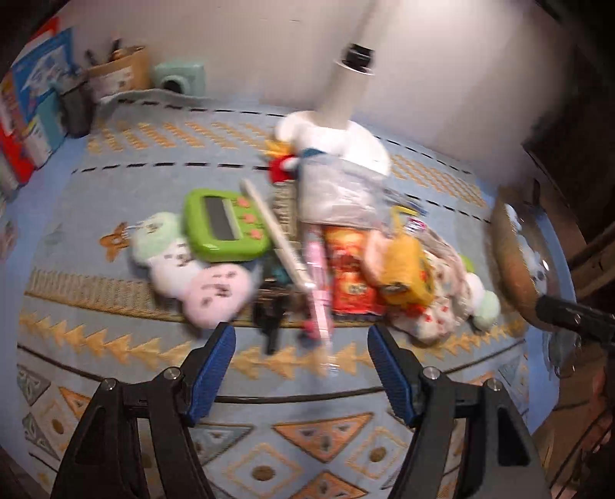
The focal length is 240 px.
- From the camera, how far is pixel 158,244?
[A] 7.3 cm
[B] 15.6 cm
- B
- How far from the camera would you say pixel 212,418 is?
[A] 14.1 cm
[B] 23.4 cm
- A
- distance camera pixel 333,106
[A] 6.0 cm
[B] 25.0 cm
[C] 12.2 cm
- B
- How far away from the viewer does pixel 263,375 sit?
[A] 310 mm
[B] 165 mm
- B
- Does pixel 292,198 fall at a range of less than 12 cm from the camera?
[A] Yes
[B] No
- B
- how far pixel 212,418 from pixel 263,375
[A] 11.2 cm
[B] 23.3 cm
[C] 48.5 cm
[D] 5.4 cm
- D
